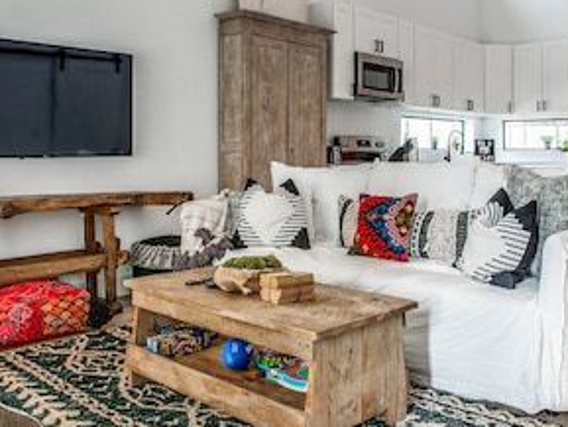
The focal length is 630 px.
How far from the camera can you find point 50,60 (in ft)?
12.9

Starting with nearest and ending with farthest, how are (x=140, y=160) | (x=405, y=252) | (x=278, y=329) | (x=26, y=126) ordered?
(x=278, y=329), (x=405, y=252), (x=26, y=126), (x=140, y=160)

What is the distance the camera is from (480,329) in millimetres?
2591

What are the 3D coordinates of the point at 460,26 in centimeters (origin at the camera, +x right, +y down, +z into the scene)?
(228, -240, 775)

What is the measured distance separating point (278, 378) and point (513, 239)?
116 centimetres

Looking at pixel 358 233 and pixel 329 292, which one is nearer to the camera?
pixel 329 292

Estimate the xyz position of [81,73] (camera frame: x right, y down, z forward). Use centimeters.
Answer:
(-130, -91, 409)

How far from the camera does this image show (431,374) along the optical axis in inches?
109

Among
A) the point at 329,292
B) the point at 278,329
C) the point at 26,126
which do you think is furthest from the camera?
the point at 26,126

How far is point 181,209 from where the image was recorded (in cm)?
428

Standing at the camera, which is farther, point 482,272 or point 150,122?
point 150,122

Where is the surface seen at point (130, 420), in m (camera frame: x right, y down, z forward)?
(-0.57, 0.77, 2.50)

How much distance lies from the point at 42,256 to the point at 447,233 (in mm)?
2432

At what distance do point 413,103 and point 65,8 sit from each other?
3.74m

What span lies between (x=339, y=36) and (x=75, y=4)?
234 centimetres

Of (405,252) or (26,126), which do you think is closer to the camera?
(405,252)

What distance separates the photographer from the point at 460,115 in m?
7.76

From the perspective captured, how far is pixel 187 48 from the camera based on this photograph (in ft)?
15.6

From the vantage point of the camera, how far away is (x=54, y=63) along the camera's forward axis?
13.0ft

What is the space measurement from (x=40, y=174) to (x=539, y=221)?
3.00 m

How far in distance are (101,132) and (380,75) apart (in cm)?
285

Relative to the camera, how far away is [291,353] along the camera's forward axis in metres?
2.15

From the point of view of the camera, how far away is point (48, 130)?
3963 mm
